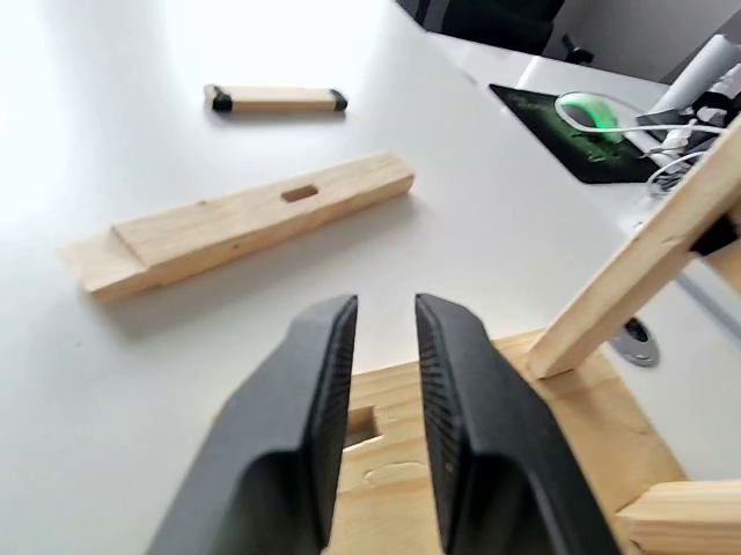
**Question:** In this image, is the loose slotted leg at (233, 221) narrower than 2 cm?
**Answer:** no

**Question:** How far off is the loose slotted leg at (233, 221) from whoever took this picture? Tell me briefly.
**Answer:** The loose slotted leg at (233, 221) sits 8.3 in from the camera.

